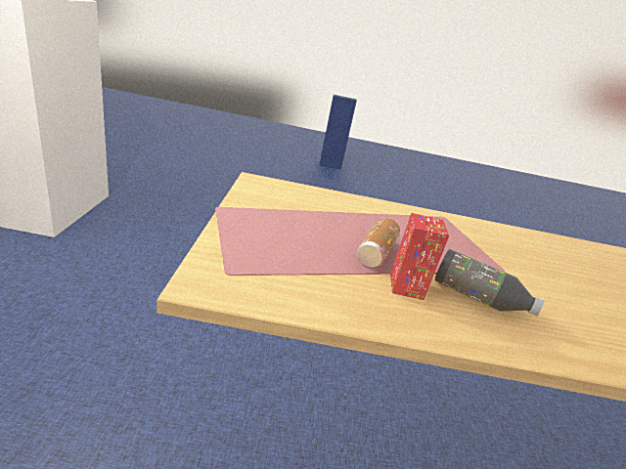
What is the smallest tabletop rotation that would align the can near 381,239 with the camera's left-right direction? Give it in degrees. about 66°
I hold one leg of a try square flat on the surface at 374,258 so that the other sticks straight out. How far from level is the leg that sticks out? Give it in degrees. about 0°
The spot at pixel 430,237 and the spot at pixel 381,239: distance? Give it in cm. about 12 centimetres
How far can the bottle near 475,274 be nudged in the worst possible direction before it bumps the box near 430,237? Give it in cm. about 2 centimetres
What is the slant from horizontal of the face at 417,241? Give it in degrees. about 90°
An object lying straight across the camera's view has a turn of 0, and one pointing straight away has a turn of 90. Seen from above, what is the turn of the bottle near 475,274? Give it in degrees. about 33°
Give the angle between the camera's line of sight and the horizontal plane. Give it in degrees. about 28°
